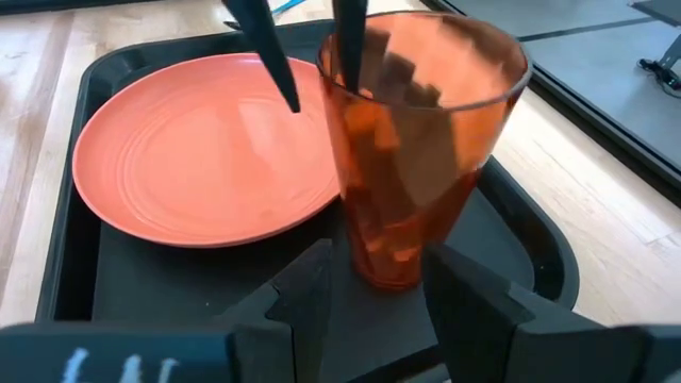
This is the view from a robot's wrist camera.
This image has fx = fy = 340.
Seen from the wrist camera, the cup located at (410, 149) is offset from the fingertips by 0.6 inches right.
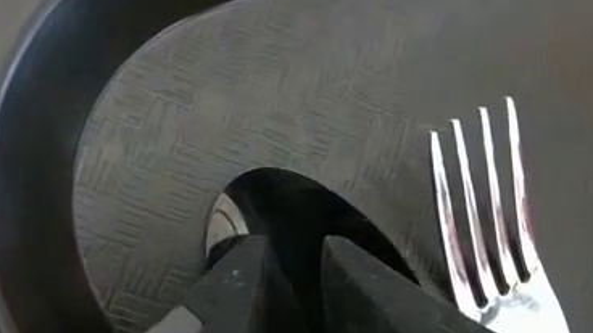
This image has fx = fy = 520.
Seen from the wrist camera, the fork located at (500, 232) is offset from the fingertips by 2.0 inches right.
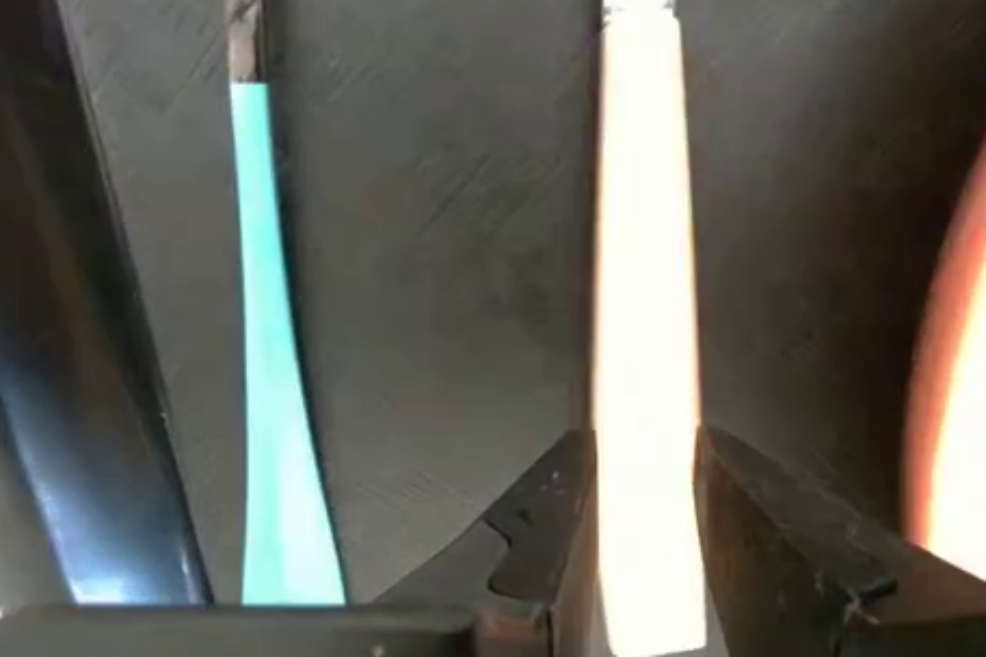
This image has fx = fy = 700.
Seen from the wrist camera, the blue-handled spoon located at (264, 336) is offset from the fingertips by 2.4 inches left.
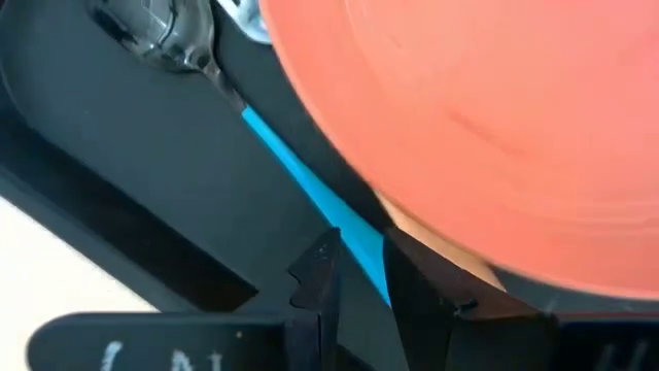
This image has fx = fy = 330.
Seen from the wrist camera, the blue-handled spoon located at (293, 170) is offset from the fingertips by 1.0 inches left.
